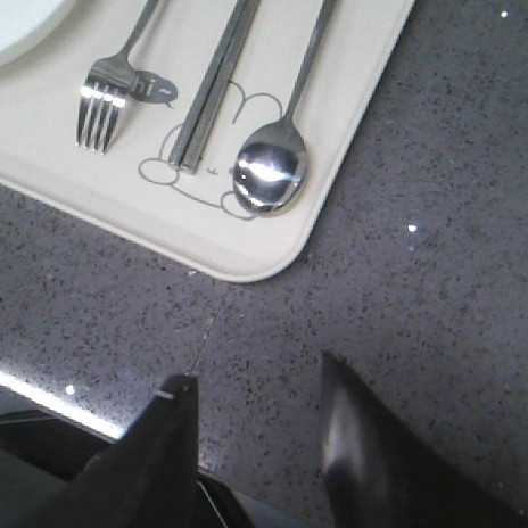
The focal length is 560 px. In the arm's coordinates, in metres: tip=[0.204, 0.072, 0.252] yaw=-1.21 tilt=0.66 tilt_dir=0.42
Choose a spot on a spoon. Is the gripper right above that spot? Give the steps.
Spoon: at (271, 164)
Where the gripper would land: (278, 424)
Error right in the picture ≈ 0.000 m
Error up in the picture ≈ 0.127 m
Picture right, in the arm's axes = (cos(yaw), sin(yaw)) = (cos(-1.21), sin(-1.21)) = (0.353, -0.936)
Picture up, in the arm's axes = (-sin(yaw), cos(yaw)) = (0.936, 0.353)
Move = error right * picture right + error up * picture up = 0.000 * (0.353, -0.936) + 0.127 * (0.936, 0.353) = (0.119, 0.045) m
Target = tip + move = (0.204, 0.072) + (0.119, 0.045) = (0.323, 0.117) m
Length of the move = sqrt(0.119^2 + 0.045^2) = 0.127 m
Lined up (within 0.02 m)? 0.127 >= 0.02, so no
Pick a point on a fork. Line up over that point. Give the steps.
Fork: at (112, 79)
Where the gripper would land: (278, 424)
Error right in the picture ≈ -0.083 m
Error up in the picture ≈ 0.177 m
Picture right, in the arm's axes = (cos(yaw), sin(yaw)) = (cos(-1.21), sin(-1.21)) = (0.353, -0.936)
Picture up, in the arm's axes = (-sin(yaw), cos(yaw)) = (0.936, 0.353)
Move = error right * picture right + error up * picture up = -0.083 * (0.353, -0.936) + 0.177 * (0.936, 0.353) = (0.136, 0.140) m
Target = tip + move = (0.204, 0.072) + (0.136, 0.140) = (0.340, 0.212) m
Length of the move = sqrt(0.136^2 + 0.140^2) = 0.195 m
Lined up before moving (within 0.02 m)? 0.195 >= 0.02, so no
